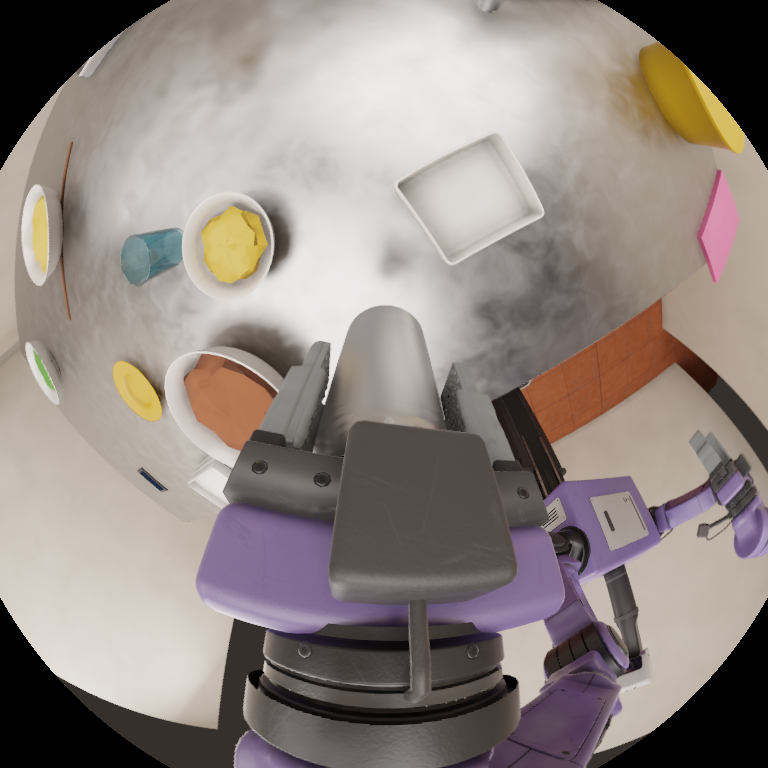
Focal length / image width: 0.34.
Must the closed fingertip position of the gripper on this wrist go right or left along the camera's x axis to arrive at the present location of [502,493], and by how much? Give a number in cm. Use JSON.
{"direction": "right", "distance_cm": 3.3}

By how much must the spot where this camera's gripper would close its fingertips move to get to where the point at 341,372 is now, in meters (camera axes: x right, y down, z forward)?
(-0.027, 0.001, -0.010)

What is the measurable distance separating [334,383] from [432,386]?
0.178ft

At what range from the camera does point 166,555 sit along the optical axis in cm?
121.1

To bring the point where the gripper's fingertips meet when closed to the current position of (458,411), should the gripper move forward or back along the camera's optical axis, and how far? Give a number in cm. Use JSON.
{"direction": "back", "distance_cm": 2.8}

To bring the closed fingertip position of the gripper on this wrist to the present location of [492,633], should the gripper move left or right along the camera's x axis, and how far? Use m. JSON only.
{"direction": "right", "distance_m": 0.022}

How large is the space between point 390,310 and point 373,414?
0.120 m

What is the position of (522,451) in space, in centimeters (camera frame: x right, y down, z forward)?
(48.4, 23.6, 81.9)

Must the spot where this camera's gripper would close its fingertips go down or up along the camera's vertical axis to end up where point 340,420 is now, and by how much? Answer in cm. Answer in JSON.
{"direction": "down", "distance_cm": 2.3}

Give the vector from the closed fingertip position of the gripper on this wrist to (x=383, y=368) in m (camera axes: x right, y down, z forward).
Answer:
(-0.003, 0.000, -0.024)

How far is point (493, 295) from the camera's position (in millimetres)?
369

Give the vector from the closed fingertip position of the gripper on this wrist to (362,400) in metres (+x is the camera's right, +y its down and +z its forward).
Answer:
(-0.013, 0.015, -0.043)

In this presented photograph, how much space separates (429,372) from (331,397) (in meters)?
0.060

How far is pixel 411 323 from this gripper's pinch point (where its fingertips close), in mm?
59

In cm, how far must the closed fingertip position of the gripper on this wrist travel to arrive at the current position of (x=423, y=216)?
26.5

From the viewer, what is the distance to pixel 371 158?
0.850ft

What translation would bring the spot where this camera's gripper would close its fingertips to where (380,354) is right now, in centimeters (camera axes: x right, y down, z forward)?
(-0.5, -0.9, -1.2)

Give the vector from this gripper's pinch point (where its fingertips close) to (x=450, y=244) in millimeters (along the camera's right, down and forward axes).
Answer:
(89, -185, 166)

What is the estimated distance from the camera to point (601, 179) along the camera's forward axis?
0.226 m

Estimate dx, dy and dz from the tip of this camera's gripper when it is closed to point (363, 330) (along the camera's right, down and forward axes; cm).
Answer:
(-1.7, -2.9, 2.2)
